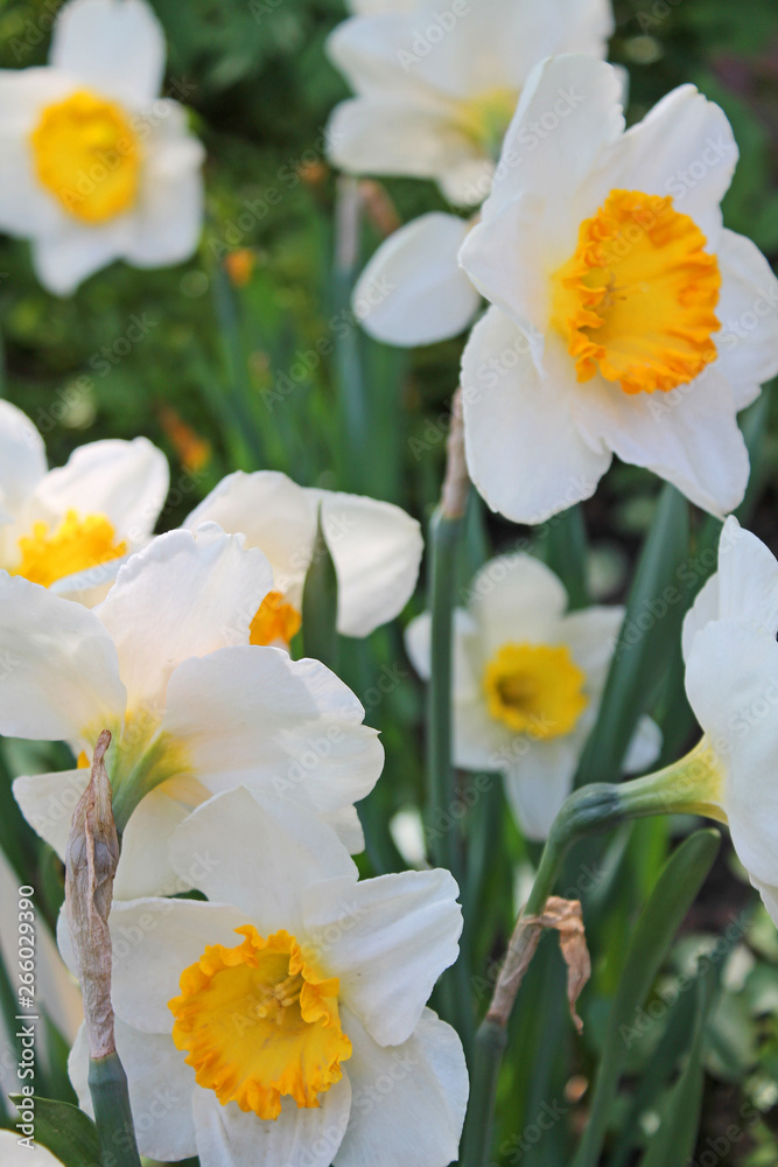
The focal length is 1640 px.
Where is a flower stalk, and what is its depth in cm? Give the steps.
Pixel: (441, 698)
Endpoints: (455, 395), (464, 1048)
Size in pixels = √((464 - 455)² + (1048 - 395)²) = 653 px
Physical size ≈ 14.2 cm
Distance = focal length × physical size / size in pixels = 1640 × 14.2 / 653 = 35.7 cm
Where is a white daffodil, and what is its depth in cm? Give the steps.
Pixel: (527, 684)
Endpoints: (499, 558), (546, 836)
Size in pixels = √((546 - 499)² + (836 - 558)²) = 282 px
Physical size ≈ 7.9 cm
Distance = focal length × physical size / size in pixels = 1640 × 7.9 / 282 = 45.9 cm
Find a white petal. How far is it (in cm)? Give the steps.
Pixel: (273, 727)
Endpoints: (170, 683), (380, 769)
Size in pixels = √((380 - 170)² + (769 - 683)²) = 227 px
Physical size ≈ 3.8 cm
Distance = focal length × physical size / size in pixels = 1640 × 3.8 / 227 = 27.5 cm
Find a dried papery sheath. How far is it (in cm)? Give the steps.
Pixel: (93, 900)
Endpoints: (96, 1056), (100, 734)
Size in pixels = √((100 - 96)² + (1056 - 734)²) = 322 px
Physical size ≈ 5.0 cm
Distance = focal length × physical size / size in pixels = 1640 × 5.0 / 322 = 25.5 cm
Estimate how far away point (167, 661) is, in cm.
27.8
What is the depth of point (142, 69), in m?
0.584
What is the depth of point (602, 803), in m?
0.282
